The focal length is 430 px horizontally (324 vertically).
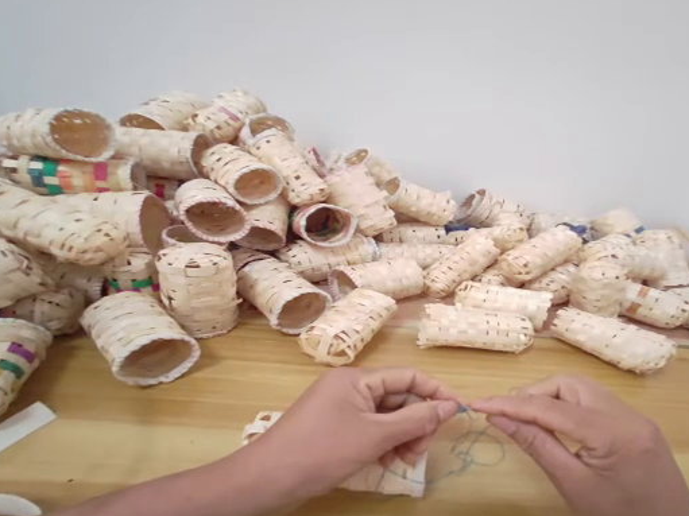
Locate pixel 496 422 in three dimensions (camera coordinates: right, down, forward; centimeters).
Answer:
(8.7, 12.6, 22.8)

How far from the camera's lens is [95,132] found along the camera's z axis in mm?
467

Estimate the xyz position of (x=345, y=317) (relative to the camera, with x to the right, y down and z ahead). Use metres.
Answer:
(0.003, 0.076, 0.399)

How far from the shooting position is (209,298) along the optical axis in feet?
1.342

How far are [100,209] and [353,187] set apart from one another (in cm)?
26.2

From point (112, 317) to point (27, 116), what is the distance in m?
0.258

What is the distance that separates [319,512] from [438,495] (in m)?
0.078

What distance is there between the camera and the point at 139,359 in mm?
391

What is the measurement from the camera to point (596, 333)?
40.1cm

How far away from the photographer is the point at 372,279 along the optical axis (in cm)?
48.1

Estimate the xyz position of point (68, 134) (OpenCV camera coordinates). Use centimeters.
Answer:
(-27.8, -16.6, 49.2)

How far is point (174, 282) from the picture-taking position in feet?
1.292

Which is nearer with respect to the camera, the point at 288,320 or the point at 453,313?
the point at 453,313

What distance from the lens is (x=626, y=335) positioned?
0.389 meters

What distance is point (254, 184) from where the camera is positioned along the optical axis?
0.532 meters

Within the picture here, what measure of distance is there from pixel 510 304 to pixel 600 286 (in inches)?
3.97

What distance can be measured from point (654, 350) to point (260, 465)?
380mm

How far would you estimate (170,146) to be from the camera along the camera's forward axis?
0.501 meters

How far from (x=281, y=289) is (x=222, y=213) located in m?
0.171
